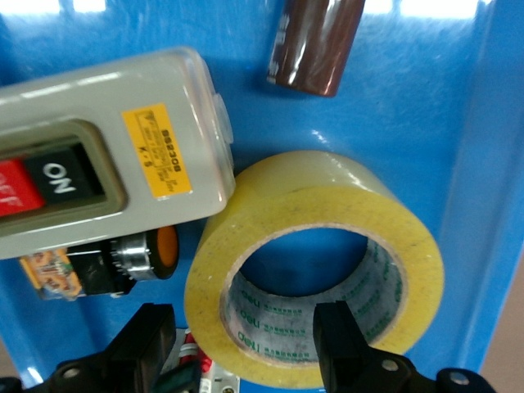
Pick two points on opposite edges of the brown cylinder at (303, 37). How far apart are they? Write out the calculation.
True size ~ 2.8 cm
Edge pixels: (278, 30), (350, 51)
Size in pixels = sqrt((350 - 278)**2 + (51 - 30)**2) = 75 px
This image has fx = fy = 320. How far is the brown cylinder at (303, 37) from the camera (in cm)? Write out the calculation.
Distance from the camera = focal length * true size / size in pixels = 320 * 2.8 / 75 = 11.9 cm
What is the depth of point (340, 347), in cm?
11.7
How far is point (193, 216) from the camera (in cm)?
11.4
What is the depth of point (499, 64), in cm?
13.5
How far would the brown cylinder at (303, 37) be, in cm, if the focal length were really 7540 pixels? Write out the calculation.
Distance from the camera = focal length * true size / size in pixels = 7540 * 2.8 / 75 = 281.5 cm
